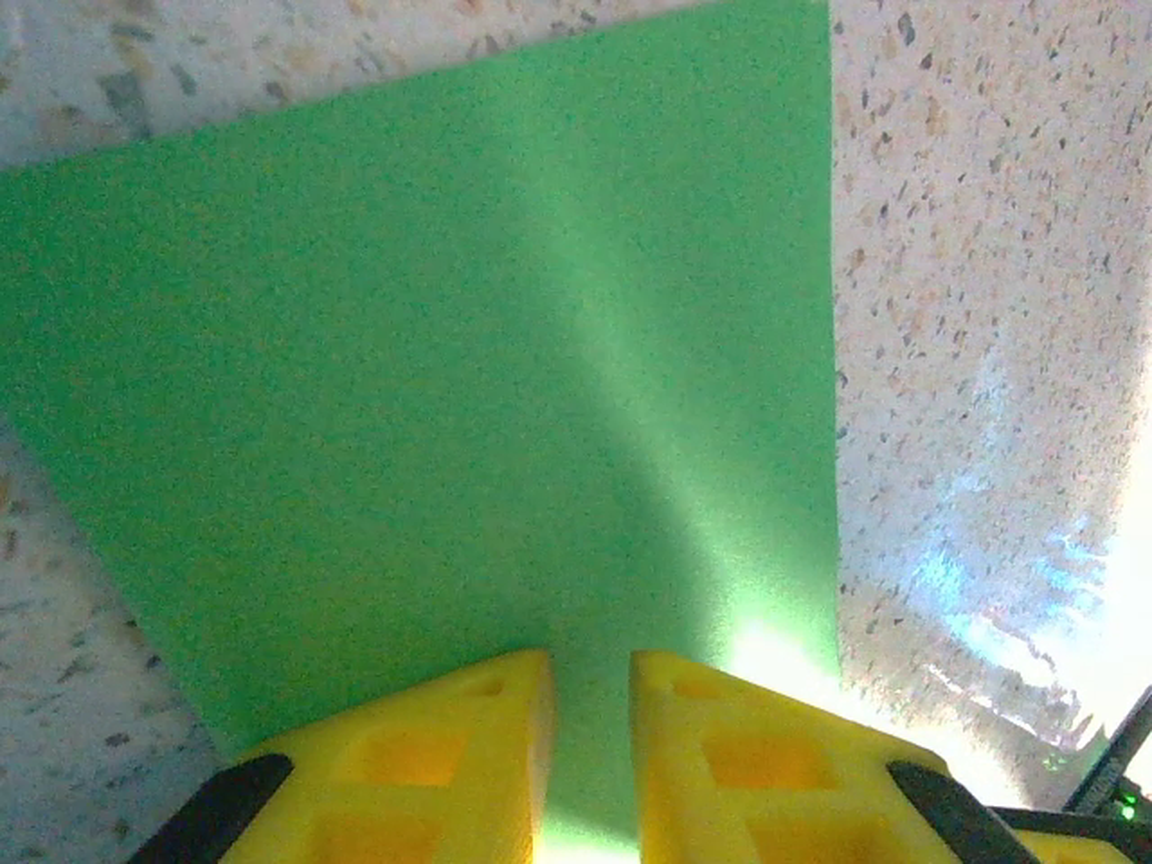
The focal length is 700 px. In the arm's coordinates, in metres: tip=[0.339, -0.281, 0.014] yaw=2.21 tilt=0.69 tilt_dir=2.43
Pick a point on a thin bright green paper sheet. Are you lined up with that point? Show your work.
Thin bright green paper sheet: at (414, 378)
Going straight down, the gripper lands at: (576, 680)
Gap right in the picture ≈ -0.020 m
Gap up in the picture ≈ 0.045 m
Picture right, in the arm's axes = (cos(yaw), sin(yaw)) = (cos(2.21), sin(2.21)) = (-0.597, 0.803)
Picture up, in the arm's axes = (-sin(yaw), cos(yaw)) = (-0.803, -0.597)
Move = gap right × picture right + gap up × picture up = -0.020 × (-0.597, 0.803) + 0.045 × (-0.803, -0.597) = (-0.024, -0.043) m
New position = tip + move = (0.339, -0.281) + (-0.024, -0.043) = (0.315, -0.324) m
Length of the move = √((-0.024)² + (-0.043)²) = 0.049 m
Lined up (within 0.02 m)? 0.049 ≥ 0.02, so no
